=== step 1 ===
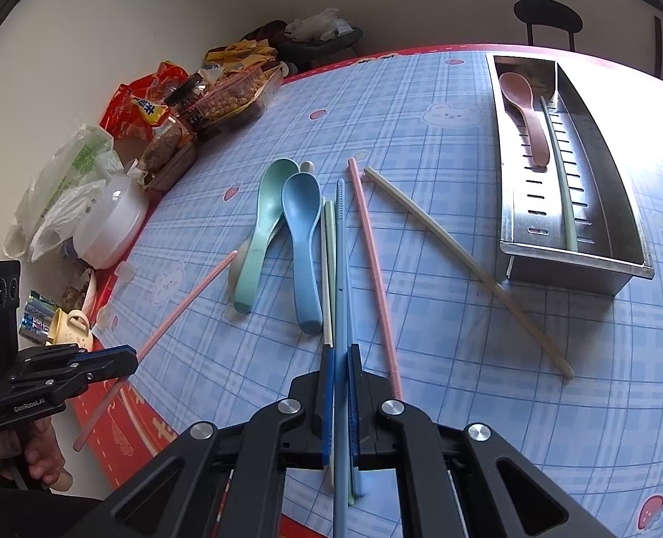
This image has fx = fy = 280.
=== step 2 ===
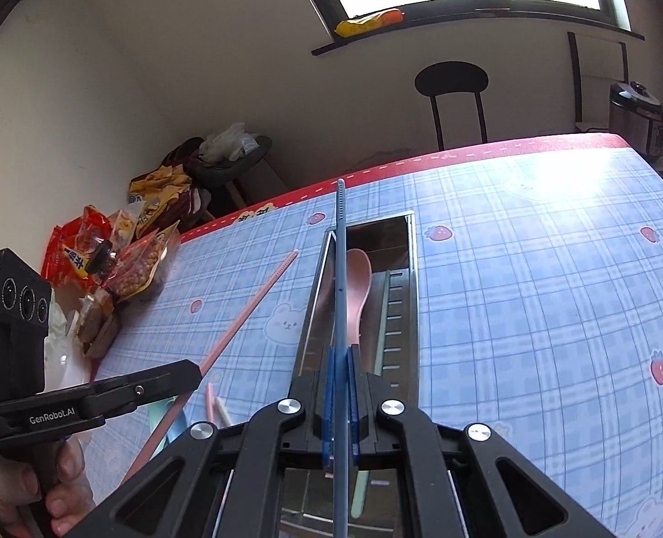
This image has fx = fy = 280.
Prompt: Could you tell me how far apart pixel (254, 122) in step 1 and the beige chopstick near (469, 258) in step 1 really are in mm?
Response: About 450 mm.

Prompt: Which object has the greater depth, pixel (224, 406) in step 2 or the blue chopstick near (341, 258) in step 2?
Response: Pixel (224, 406) in step 2.

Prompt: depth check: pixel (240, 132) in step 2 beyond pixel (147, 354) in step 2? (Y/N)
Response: Y.

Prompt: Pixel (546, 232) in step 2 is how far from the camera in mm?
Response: About 230 mm.

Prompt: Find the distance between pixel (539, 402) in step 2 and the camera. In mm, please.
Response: About 146 mm.

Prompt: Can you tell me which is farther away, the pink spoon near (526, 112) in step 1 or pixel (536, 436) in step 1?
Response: The pink spoon near (526, 112) in step 1.

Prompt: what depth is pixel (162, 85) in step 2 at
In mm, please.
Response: About 912 mm.

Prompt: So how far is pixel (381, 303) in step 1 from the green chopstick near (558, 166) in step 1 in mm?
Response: About 186 mm.

